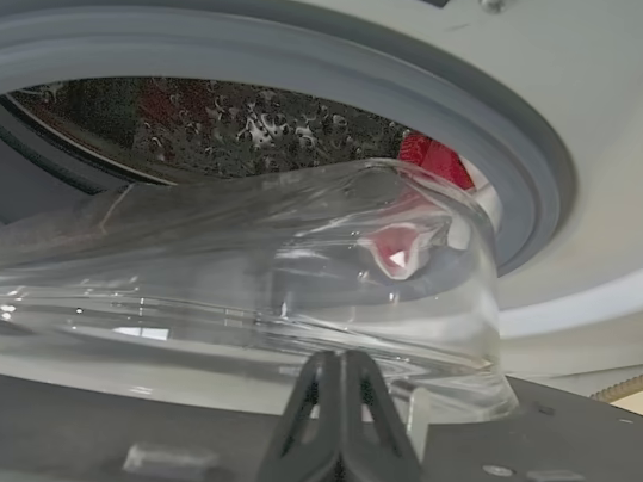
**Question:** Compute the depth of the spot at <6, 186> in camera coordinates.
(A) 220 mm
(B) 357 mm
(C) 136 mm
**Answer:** B

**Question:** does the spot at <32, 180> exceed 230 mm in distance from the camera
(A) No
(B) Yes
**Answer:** B

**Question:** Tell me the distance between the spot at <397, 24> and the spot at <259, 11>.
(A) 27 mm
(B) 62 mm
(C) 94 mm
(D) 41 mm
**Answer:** D

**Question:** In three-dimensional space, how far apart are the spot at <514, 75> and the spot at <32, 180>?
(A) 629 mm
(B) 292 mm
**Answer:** B

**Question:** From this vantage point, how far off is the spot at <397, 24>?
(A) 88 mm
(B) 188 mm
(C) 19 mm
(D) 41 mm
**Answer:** B

